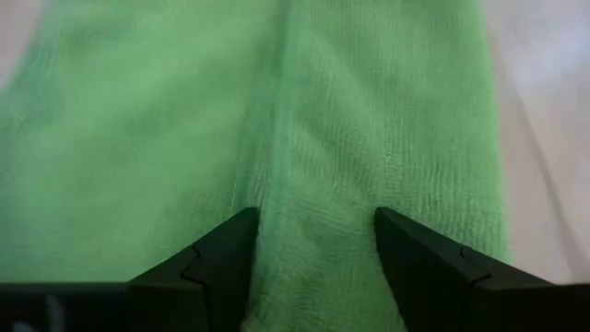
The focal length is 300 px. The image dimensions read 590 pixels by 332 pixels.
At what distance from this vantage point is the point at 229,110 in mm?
128

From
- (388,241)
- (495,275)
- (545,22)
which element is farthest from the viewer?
(545,22)

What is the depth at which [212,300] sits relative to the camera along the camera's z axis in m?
0.06

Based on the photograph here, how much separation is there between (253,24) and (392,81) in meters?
0.07

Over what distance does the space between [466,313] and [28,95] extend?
175mm

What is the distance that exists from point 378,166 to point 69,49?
0.15m

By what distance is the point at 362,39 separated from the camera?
0.470 feet

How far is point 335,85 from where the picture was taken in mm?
130

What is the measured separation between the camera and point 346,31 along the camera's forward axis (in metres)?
0.14

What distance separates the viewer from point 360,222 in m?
0.11

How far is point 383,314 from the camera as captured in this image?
9.9 centimetres

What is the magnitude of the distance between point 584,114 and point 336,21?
126 millimetres

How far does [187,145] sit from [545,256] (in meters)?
0.15

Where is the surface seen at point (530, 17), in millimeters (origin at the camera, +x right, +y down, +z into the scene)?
(131, -82, 163)

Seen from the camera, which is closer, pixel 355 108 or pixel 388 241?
pixel 388 241

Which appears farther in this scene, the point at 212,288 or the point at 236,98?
the point at 236,98

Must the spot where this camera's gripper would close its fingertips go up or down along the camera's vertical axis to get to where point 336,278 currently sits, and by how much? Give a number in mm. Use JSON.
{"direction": "down", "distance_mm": 19}

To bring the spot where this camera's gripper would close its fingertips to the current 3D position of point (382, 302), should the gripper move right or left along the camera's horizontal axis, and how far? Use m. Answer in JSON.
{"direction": "right", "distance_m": 0.019}

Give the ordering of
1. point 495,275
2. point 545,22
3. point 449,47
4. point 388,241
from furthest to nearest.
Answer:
point 545,22 → point 449,47 → point 388,241 → point 495,275

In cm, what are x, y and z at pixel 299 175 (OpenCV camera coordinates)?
(0.2, 0.3, 11.3)

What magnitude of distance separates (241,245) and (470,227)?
0.08 m

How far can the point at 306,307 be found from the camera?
99mm

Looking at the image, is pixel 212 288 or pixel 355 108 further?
pixel 355 108

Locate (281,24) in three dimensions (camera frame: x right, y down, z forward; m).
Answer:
(-0.006, -0.070, 0.145)

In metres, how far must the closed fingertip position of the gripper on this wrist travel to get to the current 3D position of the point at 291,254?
0.02

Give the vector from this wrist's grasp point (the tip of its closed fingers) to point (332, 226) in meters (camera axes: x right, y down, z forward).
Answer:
(0.003, 0.003, -0.002)

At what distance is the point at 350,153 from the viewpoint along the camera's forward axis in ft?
0.39
